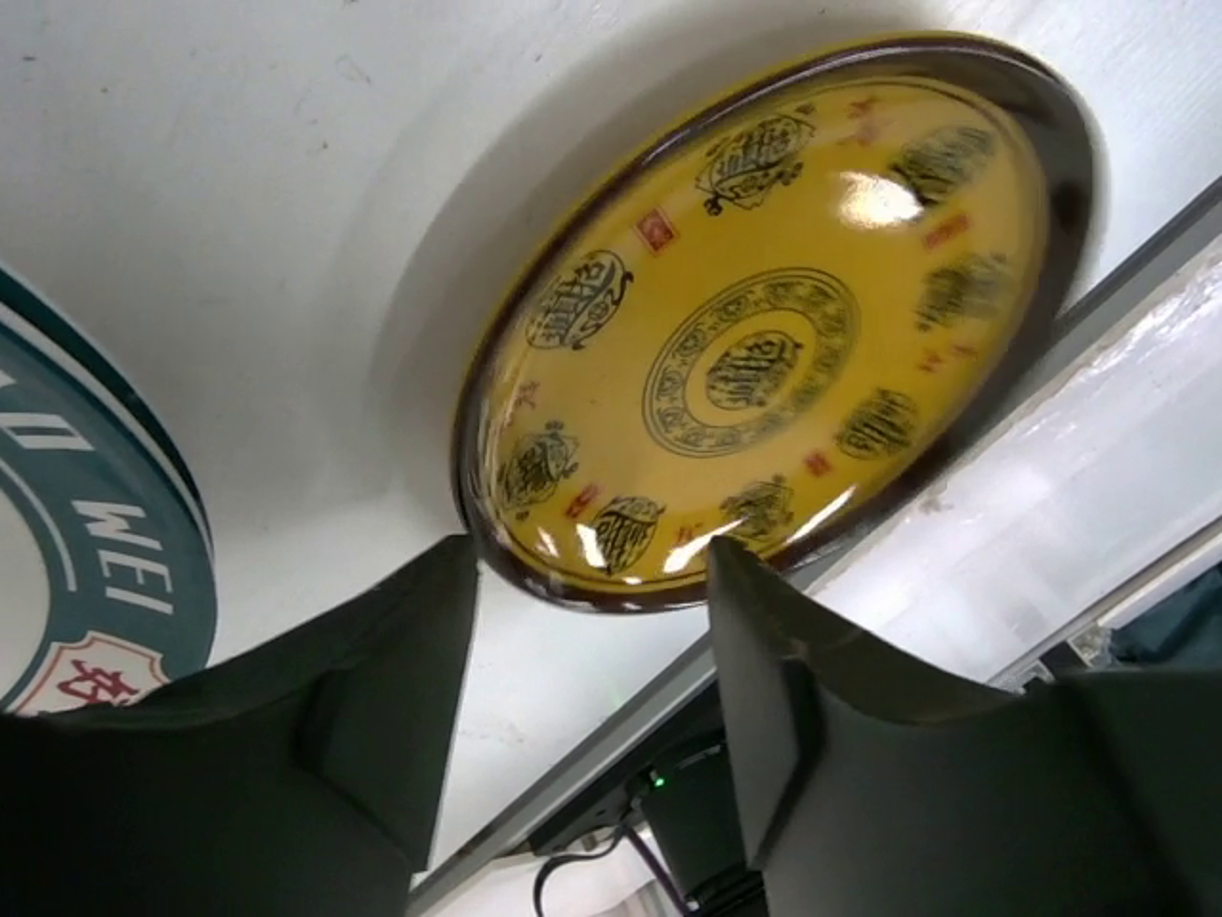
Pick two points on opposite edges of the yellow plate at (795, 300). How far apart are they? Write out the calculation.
Actual size ≈ 14.5 cm
Edge pixels: (486, 553), (1068, 92)
Apparent size = √((1068 − 486)² + (553 − 92)²) = 742 px
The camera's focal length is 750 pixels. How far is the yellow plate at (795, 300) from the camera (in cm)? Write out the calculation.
Depth = focal length × actual size / apparent size = 750 × 14.5 / 742 = 14.7 cm
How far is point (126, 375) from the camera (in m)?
0.114
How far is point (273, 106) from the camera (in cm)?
9.6
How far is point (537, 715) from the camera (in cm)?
28.4
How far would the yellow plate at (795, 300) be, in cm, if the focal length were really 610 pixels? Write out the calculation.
Depth = focal length × actual size / apparent size = 610 × 14.5 / 742 = 11.9 cm
